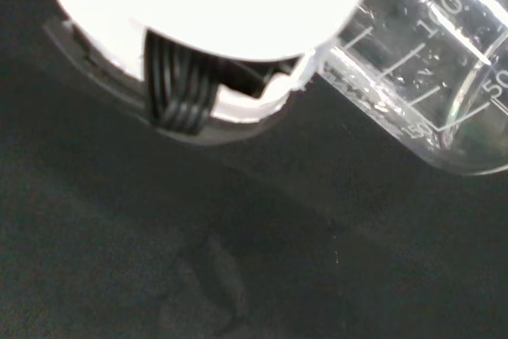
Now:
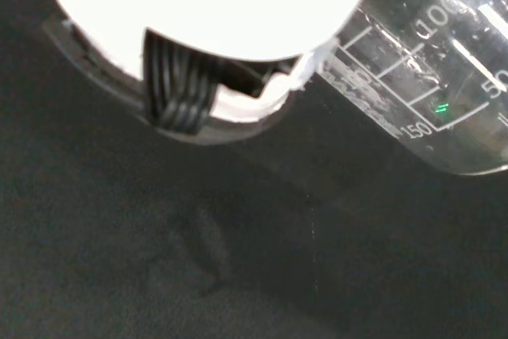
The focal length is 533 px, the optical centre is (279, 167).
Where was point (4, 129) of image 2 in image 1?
[5, 161]
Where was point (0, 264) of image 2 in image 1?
[1, 304]
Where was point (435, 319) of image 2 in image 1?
out of view
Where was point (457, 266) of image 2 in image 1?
[502, 297]
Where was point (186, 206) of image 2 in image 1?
[197, 237]
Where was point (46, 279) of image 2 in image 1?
[50, 320]
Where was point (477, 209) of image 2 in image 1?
out of view
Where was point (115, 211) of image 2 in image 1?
[121, 244]
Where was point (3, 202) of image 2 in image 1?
[4, 238]
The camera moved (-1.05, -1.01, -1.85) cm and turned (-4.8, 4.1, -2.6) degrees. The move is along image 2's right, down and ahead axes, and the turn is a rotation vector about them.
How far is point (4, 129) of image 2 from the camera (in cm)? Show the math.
Match in image 1: (5, 161)
Lens distortion: small
Without the rotation = (5, 161) rotated by (4.8, -4.1, 2.6) degrees = (-45, 101)
Parallax in x = -45 - 4 = -49 px
Pixels from centre = -45 - 279 = -324 px
Depth = (focal length * move right - pixels from centre * move ahead) / parallax = (533 * (-1.05) - (-324) * (-1.85)) / (-49) = (-559.65 - 599.4) / (-49) = -1159.05 / (-49) = 23.7 cm
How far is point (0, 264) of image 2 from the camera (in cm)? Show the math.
Match in image 1: (1, 304)
Lens distortion: small
Without the rotation = (1, 304) rotated by (4.8, -4.1, 2.6) degrees = (-49, 248)
Parallax in x = -49 - 0 = -49 px
Pixels from centre = -49 - 279 = -328 px
Depth = (focal length * move right - pixels from centre * move ahead) / parallax = (533 * (-1.05) - (-328) * (-1.85)) / (-49) = (-559.65 - 606.8) / (-49) = -1166.45 / (-49) = 23.8 cm
